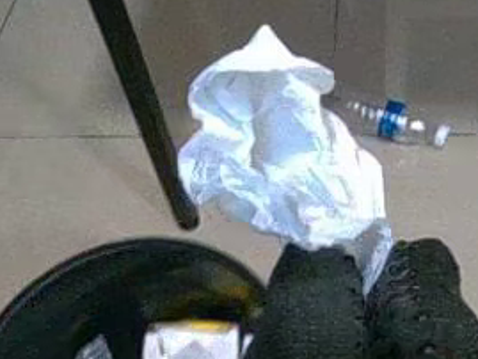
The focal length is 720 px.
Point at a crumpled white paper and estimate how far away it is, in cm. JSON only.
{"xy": [272, 151], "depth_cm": 8.7}
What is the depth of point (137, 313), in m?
0.650
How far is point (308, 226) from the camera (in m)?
0.086
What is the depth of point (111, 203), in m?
0.924
